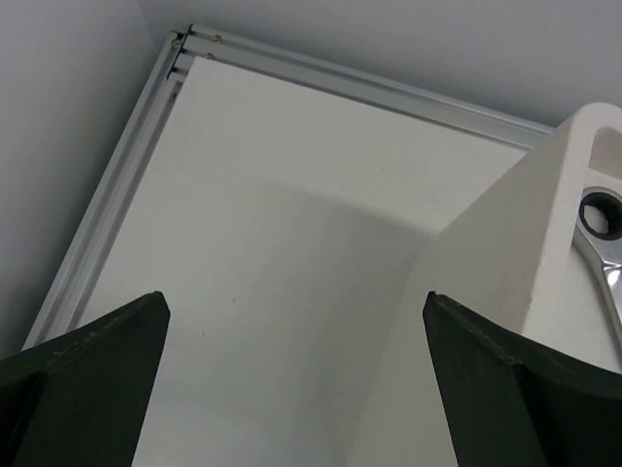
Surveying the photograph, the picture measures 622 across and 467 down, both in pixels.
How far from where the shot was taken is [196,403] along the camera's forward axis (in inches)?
16.76

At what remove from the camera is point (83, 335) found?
0.341 ft

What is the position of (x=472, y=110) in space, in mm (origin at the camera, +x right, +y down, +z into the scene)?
(205, -156, 570)

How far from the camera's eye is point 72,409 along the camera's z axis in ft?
0.300

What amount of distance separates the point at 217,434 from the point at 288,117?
1.161 ft

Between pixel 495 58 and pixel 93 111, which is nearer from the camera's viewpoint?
pixel 495 58

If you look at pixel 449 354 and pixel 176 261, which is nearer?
pixel 449 354

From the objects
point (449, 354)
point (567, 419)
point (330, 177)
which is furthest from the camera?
point (330, 177)

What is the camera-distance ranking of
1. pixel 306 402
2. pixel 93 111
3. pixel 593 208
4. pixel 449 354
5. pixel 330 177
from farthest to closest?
pixel 93 111
pixel 330 177
pixel 306 402
pixel 593 208
pixel 449 354

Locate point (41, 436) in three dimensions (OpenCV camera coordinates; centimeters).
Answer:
(-5.0, 3.7, 8.1)

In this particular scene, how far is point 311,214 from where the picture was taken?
1.634 ft

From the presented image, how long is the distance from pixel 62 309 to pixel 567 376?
51.2 centimetres

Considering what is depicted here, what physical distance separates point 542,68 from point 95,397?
1.843 ft

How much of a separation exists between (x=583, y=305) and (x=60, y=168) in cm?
53.9

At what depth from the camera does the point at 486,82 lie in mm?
554

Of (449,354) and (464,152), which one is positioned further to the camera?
(464,152)

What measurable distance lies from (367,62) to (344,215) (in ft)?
0.717

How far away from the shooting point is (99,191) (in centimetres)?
52.8

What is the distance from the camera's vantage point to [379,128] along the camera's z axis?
21.24 inches

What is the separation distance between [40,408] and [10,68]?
0.451 meters

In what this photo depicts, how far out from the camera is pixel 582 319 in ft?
0.766

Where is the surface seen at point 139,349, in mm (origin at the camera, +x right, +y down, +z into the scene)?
(-49, 33, 126)

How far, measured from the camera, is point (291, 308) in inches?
18.21
